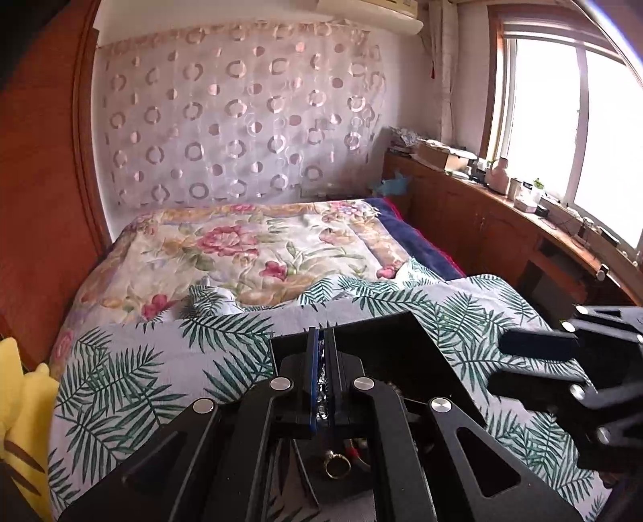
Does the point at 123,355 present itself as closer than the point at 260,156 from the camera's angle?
Yes

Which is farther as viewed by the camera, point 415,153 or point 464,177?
point 415,153

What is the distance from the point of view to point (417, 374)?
0.19m

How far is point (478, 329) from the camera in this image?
26.9cm

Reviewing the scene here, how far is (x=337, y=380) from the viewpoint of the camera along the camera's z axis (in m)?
0.09

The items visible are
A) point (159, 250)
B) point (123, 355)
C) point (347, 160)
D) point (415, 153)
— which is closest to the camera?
point (123, 355)

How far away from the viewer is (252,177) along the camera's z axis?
178.8 centimetres

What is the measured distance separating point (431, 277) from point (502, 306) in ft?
1.75

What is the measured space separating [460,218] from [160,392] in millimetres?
1641

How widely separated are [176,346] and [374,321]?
0.20 metres

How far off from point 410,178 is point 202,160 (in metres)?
1.59

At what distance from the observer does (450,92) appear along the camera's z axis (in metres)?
1.41

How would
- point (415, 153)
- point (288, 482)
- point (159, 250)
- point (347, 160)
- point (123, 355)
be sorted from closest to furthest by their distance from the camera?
point (288, 482)
point (123, 355)
point (159, 250)
point (415, 153)
point (347, 160)

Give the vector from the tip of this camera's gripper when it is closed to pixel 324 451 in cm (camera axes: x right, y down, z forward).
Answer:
(0.3, 9.9, 2.0)

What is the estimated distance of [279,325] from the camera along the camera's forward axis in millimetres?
263

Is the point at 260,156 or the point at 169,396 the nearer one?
the point at 169,396

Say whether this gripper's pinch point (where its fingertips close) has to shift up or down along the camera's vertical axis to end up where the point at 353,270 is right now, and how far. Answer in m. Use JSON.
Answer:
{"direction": "up", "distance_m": 0.046}

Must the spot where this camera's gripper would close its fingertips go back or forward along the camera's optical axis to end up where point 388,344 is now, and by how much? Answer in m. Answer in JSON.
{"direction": "forward", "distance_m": 0.082}

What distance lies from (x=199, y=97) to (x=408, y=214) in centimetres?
182.4

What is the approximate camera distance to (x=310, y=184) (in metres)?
1.96

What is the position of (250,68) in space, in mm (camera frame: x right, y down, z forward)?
(-504, -1470, 1268)

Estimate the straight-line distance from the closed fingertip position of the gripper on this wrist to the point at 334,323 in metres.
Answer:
0.14

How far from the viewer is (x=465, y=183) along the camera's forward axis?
1270mm

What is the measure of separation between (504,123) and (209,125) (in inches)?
87.45

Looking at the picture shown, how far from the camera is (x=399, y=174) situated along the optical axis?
1.85 meters

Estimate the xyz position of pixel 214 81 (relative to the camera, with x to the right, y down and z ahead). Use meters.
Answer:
(-0.761, -1.368, 1.243)

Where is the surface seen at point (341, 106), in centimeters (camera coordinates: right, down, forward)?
(15.9, -131.0, 161.9)
